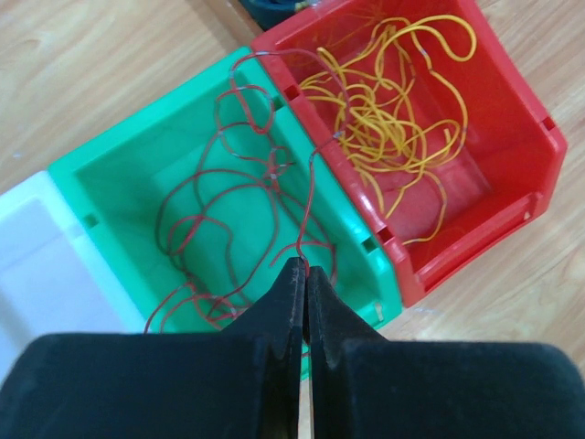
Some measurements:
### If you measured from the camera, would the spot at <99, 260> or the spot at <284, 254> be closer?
spot at <99, 260>

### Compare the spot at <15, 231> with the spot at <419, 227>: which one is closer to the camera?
spot at <15, 231>

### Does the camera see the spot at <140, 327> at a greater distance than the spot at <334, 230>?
No

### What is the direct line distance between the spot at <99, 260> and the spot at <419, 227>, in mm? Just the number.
206

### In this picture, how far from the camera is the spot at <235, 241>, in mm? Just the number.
278

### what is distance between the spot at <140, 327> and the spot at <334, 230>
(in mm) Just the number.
122

